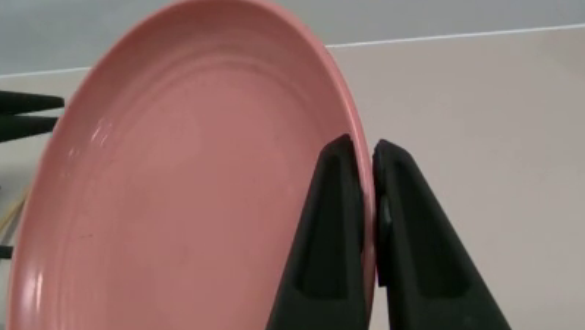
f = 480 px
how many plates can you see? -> just one
Depth reading at the pink plate seen at (172, 210)? -> approximately 0.172 m
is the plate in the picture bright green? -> no, the plate is pink.
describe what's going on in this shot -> a black two-fingered gripper is pinching the rim of a shiny pink plate, which is tilted up and fills much of the left side. behind it is a plain pale surface with a greyish strip along the top. some dark pointed things poke in at the left edge.
